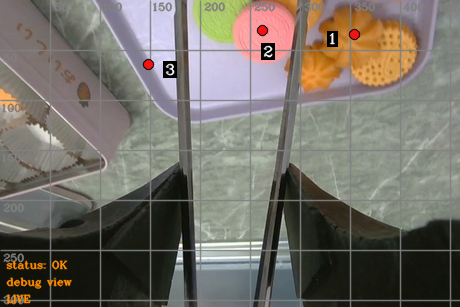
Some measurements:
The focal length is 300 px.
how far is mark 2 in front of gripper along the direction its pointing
0.104 meters
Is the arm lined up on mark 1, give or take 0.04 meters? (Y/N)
N
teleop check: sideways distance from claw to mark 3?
left by 0.076 meters
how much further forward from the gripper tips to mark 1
0.096 meters
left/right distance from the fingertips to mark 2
right by 0.017 meters
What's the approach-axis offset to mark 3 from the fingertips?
0.120 meters
